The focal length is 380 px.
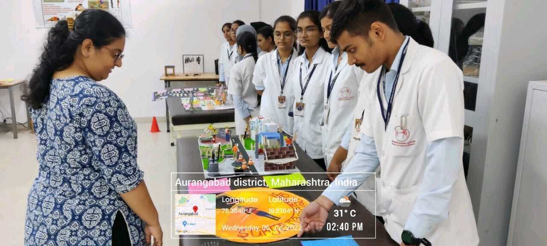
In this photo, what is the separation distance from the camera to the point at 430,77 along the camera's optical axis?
1.01 m

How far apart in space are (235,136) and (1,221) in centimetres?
195

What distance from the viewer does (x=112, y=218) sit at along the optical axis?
3.92 feet

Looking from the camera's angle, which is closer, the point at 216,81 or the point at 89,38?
the point at 89,38

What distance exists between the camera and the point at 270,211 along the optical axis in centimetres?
134

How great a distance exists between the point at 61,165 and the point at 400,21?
1.26 m

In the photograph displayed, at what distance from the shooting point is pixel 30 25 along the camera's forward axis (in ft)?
18.1

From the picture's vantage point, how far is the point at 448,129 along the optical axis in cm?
94

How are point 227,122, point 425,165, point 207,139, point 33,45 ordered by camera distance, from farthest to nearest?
1. point 33,45
2. point 227,122
3. point 207,139
4. point 425,165

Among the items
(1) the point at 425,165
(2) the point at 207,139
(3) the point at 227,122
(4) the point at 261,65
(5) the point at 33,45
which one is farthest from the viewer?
(5) the point at 33,45

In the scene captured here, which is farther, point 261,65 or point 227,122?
point 227,122

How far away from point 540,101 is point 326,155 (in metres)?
1.03

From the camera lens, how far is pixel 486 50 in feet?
4.91

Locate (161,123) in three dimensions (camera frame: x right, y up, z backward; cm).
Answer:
(-177, -1, -600)

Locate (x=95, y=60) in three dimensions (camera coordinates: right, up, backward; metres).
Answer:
(-0.56, 0.20, -1.19)

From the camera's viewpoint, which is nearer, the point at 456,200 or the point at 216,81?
the point at 456,200

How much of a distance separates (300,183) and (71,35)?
3.28 feet

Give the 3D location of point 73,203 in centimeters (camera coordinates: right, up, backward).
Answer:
(-61, -24, -115)

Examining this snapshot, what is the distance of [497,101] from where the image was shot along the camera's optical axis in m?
1.49

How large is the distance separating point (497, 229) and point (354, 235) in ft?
2.74

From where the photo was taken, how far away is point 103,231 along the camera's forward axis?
1177mm

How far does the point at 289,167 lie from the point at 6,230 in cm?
225

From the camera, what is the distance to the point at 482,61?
153 centimetres
